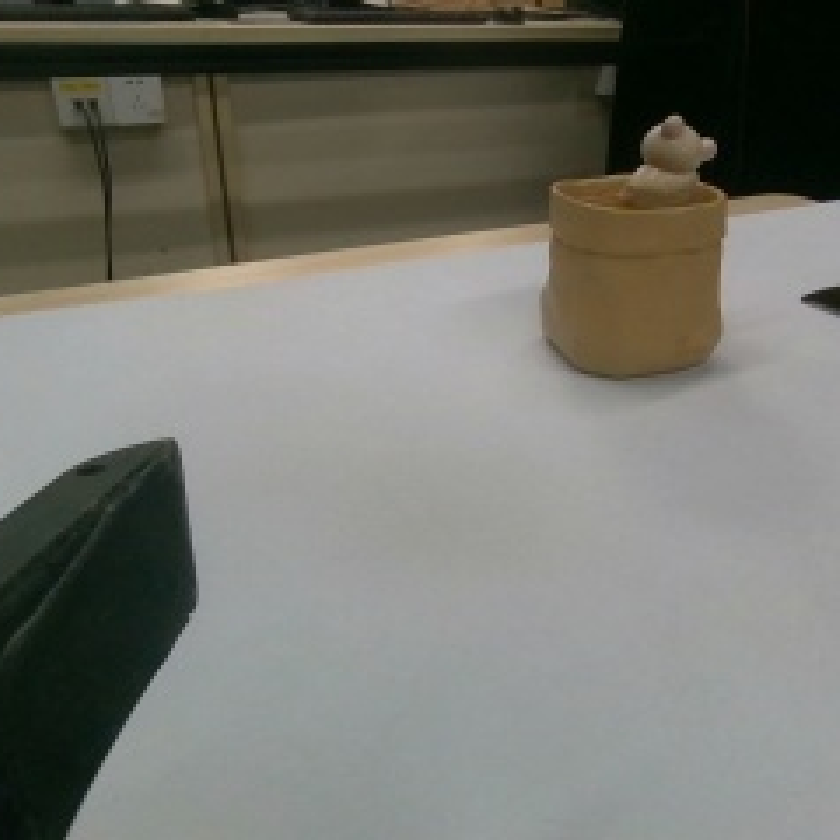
### Give me the width of the tan cup, please. (Unit: millimeters)
The width across the tan cup works out to 74 mm.

### What depth does the camera see the tan cup at? (Unit: millimeters)
The distance between the lens and the tan cup is 329 mm.

